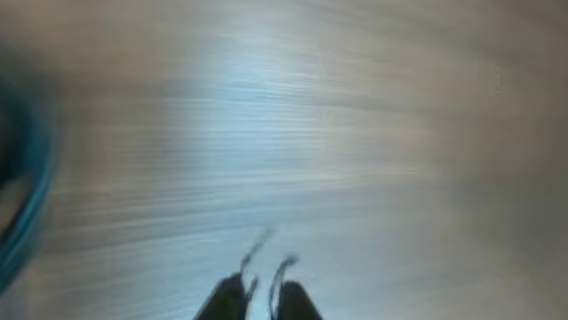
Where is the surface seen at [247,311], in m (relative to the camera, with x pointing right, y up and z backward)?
(-0.022, -0.089, -0.320)

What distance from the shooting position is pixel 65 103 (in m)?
0.21

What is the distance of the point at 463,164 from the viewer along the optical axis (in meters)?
0.49

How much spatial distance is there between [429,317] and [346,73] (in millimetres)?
268

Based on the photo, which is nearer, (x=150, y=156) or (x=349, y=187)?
(x=150, y=156)

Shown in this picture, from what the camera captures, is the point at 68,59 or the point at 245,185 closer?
the point at 68,59

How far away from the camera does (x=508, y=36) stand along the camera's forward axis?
522 millimetres

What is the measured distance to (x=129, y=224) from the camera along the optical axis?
0.816 ft

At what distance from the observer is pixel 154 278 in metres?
0.27

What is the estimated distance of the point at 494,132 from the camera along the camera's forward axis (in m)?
0.54

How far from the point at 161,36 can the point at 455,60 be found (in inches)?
11.57

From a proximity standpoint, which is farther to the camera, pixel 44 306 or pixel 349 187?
pixel 349 187

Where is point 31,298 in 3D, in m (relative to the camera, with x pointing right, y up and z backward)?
(-0.106, -0.058, -0.221)

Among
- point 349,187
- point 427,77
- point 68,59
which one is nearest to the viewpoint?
point 68,59

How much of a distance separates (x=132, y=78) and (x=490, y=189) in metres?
0.43

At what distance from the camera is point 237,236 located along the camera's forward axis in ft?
0.99

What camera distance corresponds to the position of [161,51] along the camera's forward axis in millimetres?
243

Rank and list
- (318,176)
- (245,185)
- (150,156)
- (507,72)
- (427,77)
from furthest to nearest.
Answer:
(507,72)
(427,77)
(318,176)
(245,185)
(150,156)

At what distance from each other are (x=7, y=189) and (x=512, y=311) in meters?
0.62

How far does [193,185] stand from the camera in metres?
0.27

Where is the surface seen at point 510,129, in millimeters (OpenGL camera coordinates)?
(239, 33, -561)

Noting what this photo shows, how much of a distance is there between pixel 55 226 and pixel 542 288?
0.69 meters

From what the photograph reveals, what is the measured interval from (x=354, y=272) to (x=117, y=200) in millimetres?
209
